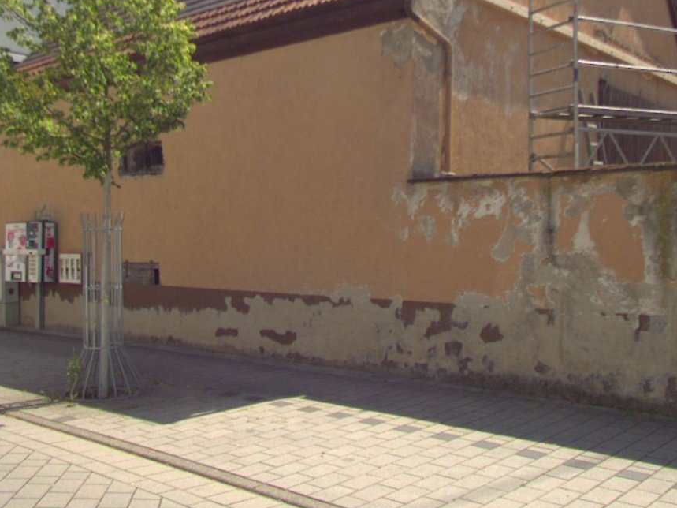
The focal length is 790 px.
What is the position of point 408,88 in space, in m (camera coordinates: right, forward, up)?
(0.77, 8.72, 1.78)

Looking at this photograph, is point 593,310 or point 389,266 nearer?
point 593,310

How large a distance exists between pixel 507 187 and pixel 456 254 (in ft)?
2.92

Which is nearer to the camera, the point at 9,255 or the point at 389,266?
the point at 389,266

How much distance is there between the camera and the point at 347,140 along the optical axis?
920 cm

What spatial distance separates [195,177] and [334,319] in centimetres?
306

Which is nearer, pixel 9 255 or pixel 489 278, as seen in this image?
pixel 489 278

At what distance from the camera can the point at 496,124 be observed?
32.9 ft

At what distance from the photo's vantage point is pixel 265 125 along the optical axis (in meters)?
10.0

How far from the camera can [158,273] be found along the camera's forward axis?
11.4 m

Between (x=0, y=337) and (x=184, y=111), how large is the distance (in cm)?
653

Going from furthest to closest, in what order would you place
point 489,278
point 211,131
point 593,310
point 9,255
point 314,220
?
point 9,255, point 211,131, point 314,220, point 489,278, point 593,310

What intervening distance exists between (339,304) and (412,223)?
1372mm

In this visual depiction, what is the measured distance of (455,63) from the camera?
9.32 meters

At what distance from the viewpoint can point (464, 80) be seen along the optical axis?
31.1ft

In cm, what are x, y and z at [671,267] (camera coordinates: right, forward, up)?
(284, 700, -11)

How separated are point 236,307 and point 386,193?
2775mm

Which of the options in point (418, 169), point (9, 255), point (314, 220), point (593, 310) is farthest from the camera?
point (9, 255)

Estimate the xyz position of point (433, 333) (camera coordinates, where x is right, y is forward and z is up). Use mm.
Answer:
(994, 8486, -814)

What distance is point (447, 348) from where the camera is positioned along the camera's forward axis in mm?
8353

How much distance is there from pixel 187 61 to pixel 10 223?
722 cm

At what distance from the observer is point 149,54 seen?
778cm

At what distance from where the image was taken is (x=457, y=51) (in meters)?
9.37
